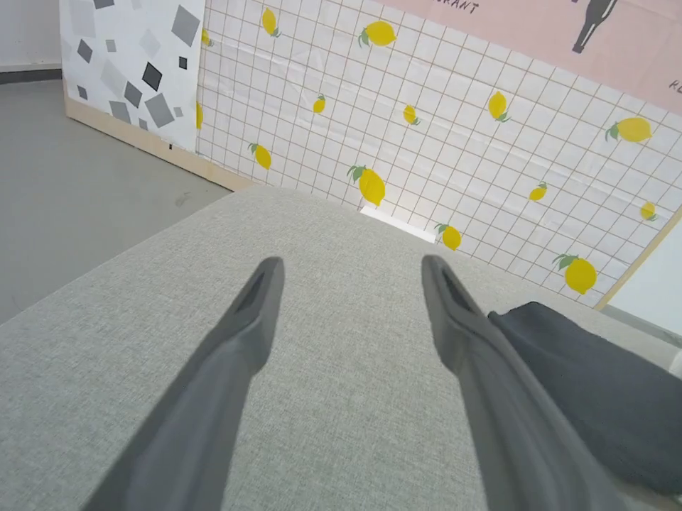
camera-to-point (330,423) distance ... 21.9 cm.
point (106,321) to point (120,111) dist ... 118.4 cm.
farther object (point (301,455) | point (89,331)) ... Point (89,331).
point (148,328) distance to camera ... 24.4 cm.
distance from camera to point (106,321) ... 24.3 cm.
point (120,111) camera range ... 113.2 cm.
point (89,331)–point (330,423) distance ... 17.2 cm.
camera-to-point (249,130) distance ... 101.6 cm.
